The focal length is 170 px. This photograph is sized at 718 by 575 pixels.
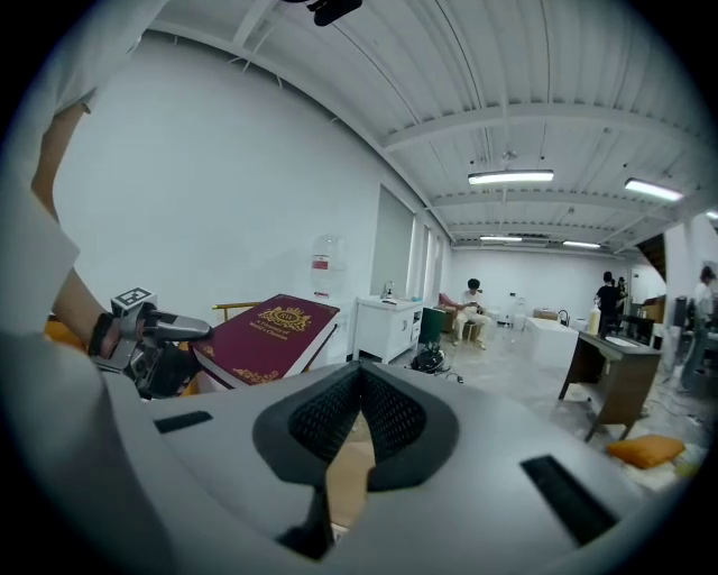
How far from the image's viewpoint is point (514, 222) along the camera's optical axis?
366.4 centimetres

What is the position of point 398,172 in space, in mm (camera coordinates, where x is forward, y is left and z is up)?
(2449, -571, 1715)

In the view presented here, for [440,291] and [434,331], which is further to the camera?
[440,291]

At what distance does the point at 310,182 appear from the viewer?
1435 mm

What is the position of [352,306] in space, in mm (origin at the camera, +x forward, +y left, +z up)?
(2003, 124, -320)

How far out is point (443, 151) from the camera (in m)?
2.000

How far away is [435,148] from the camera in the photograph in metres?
1.996

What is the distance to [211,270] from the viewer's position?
90.1 centimetres

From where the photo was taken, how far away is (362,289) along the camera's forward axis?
6.968 ft

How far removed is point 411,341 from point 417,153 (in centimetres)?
280.2

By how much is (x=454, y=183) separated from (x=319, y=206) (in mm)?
2731

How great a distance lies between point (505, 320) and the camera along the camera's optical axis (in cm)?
426.2

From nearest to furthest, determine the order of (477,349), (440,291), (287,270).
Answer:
(287,270) < (477,349) < (440,291)

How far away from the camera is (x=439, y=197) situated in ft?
11.187

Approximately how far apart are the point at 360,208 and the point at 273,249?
3.960 ft

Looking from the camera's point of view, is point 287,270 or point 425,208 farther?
point 425,208

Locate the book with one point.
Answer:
(264,336)

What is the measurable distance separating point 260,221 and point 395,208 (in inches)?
96.03
